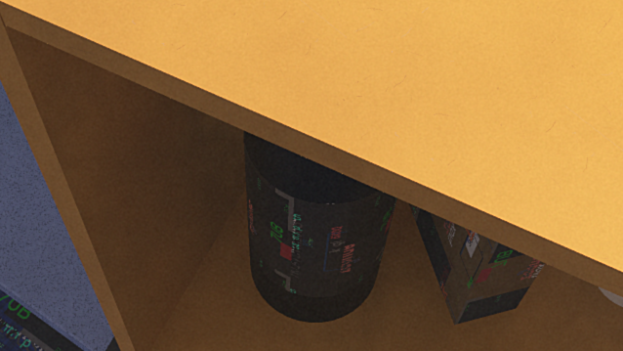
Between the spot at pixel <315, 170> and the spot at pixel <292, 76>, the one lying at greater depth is the spot at pixel <315, 170>.
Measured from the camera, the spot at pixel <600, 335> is 21 in away.
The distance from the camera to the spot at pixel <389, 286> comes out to 22 in.
